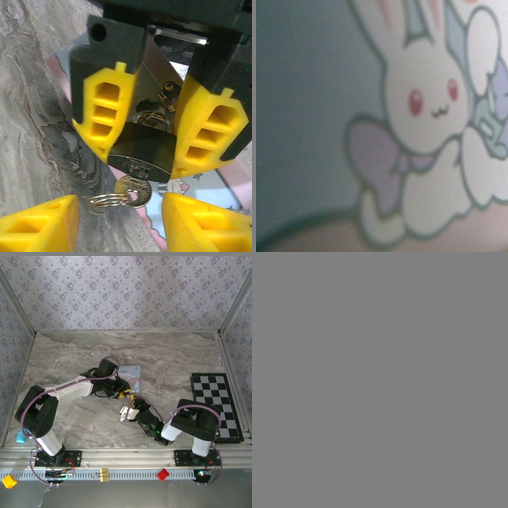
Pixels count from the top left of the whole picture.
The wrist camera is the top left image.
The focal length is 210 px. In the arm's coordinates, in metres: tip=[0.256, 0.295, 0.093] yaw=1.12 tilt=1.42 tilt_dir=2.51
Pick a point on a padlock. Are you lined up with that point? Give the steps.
Padlock: at (142, 152)
Spot straight below the gripper: (26, 245)
Offset right in the image ≈ -0.007 m (measured parallel to the ground, though from here the point appears right of the landing spot)
Offset up in the image ≈ 0.017 m
Image right, in the arm's axes = (cos(yaw), sin(yaw)) = (cos(1.12), sin(1.12)) = (0.436, 0.900)
Image up, in the arm's axes = (-sin(yaw), cos(yaw)) = (-0.900, 0.436)
Move = offset right * image right + offset up * image up = -0.007 * (0.436, 0.900) + 0.017 * (-0.900, 0.436) = (-0.018, 0.001) m
Goal = tip + move = (0.256, 0.295) + (-0.018, 0.001) = (0.238, 0.296) m
Distance to move = sqrt((-0.018)^2 + 0.001^2) = 0.018 m
Lined up (within 0.02 m)? 0.018 < 0.02, so yes
